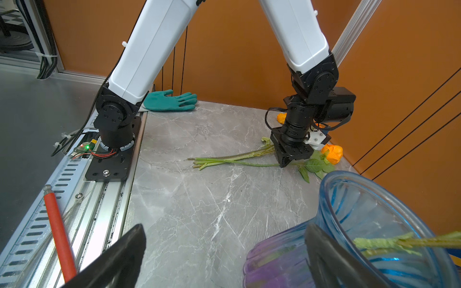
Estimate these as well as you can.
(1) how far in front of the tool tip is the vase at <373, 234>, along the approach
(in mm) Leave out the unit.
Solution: 43
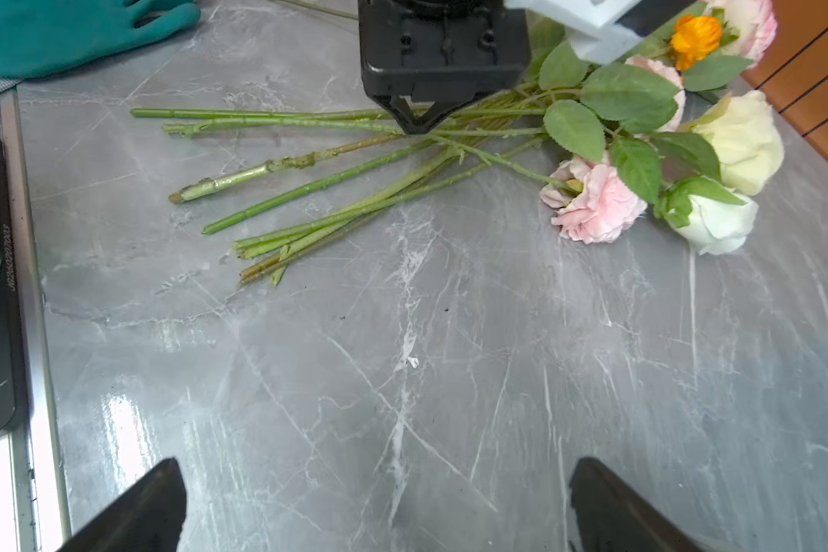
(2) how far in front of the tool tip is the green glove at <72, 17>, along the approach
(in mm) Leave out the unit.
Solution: 304
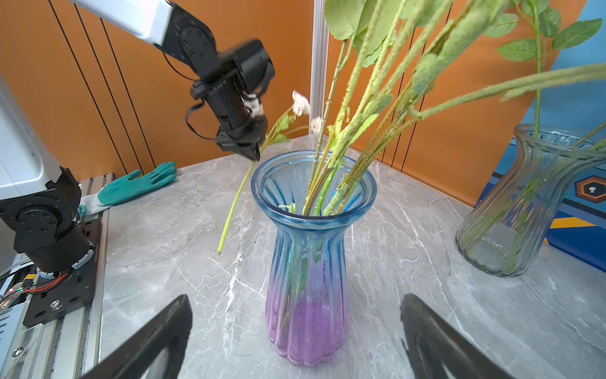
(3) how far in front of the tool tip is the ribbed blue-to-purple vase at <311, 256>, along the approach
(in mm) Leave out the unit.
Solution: 68
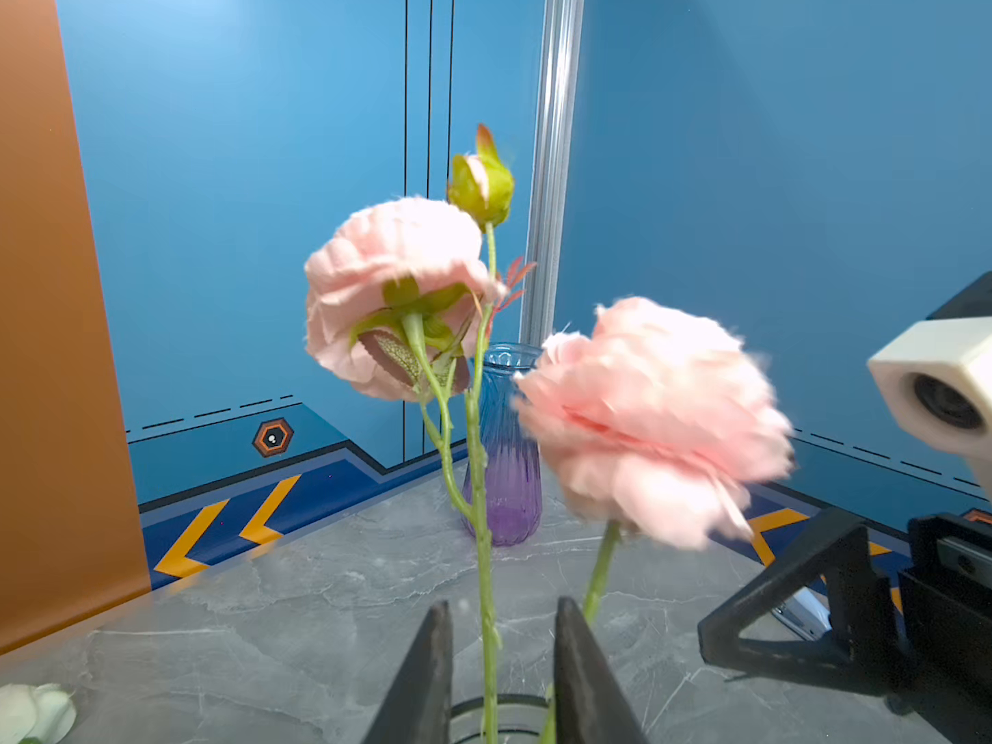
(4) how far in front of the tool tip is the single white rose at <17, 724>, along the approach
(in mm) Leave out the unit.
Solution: 112
